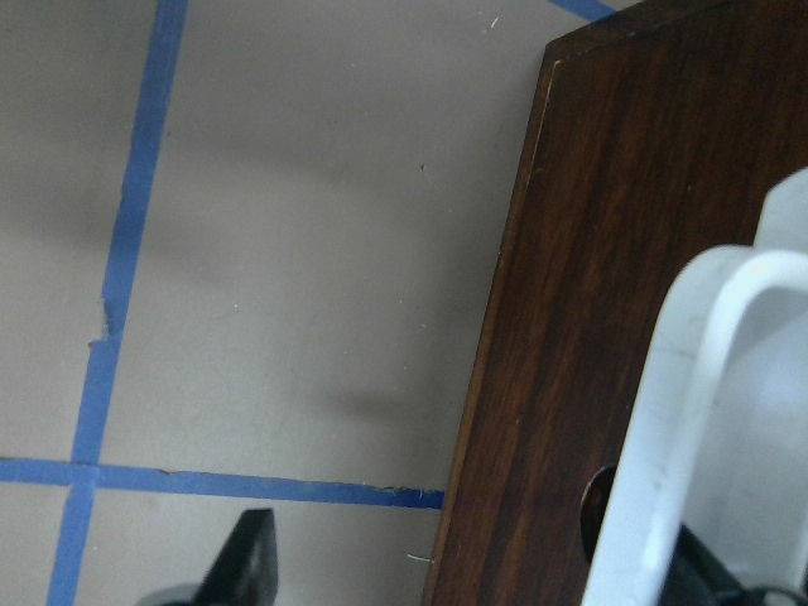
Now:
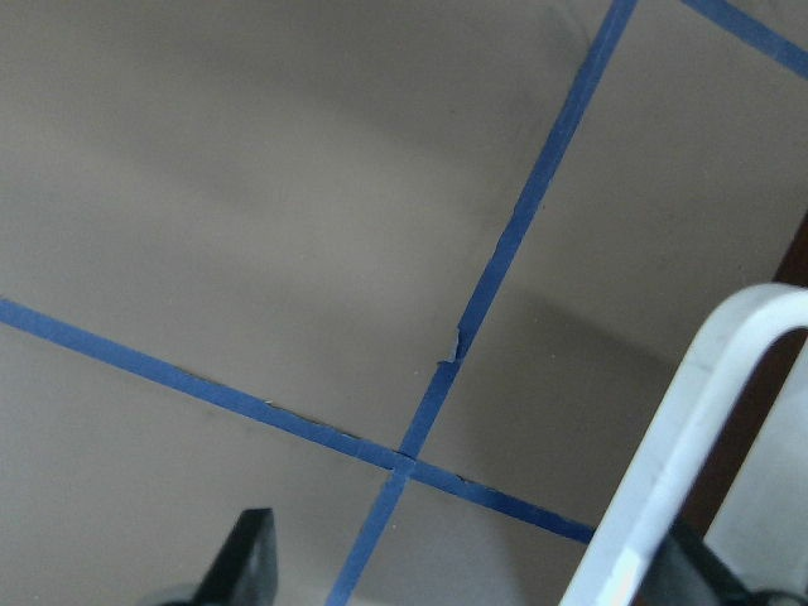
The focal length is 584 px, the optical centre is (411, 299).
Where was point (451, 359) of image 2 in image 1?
[104, 336]
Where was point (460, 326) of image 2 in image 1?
[104, 294]
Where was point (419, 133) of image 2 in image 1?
out of view
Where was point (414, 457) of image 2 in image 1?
[95, 463]
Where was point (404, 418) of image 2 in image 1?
[66, 420]
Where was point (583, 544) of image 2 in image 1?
[335, 504]
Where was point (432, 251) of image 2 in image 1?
[36, 211]
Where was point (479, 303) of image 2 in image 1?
[121, 263]
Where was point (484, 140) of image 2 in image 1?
[64, 62]
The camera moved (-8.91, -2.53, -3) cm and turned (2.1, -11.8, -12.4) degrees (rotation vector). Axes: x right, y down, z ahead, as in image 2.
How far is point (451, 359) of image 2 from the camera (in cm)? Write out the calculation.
Match in image 1: (104, 336)
Lens distortion: small
Without the rotation = (104, 336) rotated by (-2.1, 11.8, 12.4) degrees = (240, 304)
Parallax in x = 240 − 451 = -211 px
Pixels from centre = 240 − 411 = -171 px
Depth = (focal length × move right − pixels from centre × move ahead) / parallax = (584 × (-8.91) − (-171) × (-3)) / (-211) = (-5203.44 − 513) / (-211) = -5716.44 / (-211) = 27.1 cm
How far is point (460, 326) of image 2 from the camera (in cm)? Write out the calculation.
Match in image 1: (104, 294)
Lens distortion: small
Without the rotation = (104, 294) rotated by (-2.1, 11.8, 12.4) degrees = (249, 267)
Parallax in x = 249 − 460 = -211 px
Pixels from centre = 249 − 411 = -162 px
Depth = (focal length × move right − pixels from centre × move ahead) / parallax = (584 × (-8.91) − (-162) × (-3)) / (-211) = (-5203.44 − 486) / (-211) = -5689.44 / (-211) = 27.0 cm
